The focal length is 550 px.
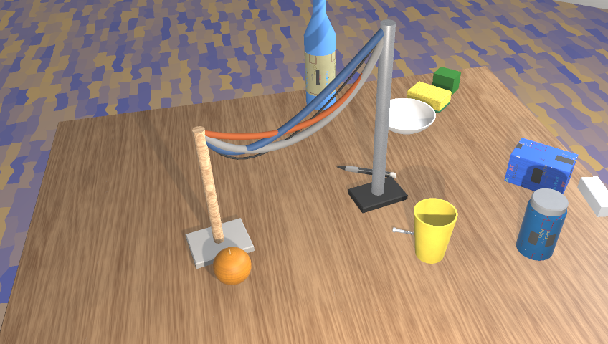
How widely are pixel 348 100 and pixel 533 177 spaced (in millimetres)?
439

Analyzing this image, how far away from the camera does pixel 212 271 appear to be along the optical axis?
99.0cm

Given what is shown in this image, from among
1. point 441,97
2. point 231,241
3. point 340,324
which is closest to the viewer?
point 340,324

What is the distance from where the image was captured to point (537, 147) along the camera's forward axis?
1.129 metres

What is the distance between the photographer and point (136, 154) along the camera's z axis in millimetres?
1279

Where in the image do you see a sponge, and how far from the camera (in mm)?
(430, 95), 1369 mm

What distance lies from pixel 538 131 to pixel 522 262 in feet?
1.426

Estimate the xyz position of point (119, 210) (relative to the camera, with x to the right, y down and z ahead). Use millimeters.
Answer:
(-377, 78, 1129)

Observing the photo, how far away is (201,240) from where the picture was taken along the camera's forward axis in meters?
1.032

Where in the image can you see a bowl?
[409, 115]

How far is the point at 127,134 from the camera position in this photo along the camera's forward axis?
4.415 feet

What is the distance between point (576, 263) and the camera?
38.41 inches

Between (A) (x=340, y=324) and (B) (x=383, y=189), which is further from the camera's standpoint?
(B) (x=383, y=189)

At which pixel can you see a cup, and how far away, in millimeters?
(430,235), 934 millimeters

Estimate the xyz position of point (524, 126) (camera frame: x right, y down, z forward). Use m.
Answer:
(0.523, -0.108, 1.312)

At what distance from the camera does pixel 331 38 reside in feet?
4.242

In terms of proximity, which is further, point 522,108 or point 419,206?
point 522,108

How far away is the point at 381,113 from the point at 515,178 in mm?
349

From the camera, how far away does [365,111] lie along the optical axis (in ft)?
4.555

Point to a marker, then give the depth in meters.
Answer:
[365,170], 1.184 meters

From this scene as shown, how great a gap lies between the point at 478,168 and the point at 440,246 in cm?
30.8
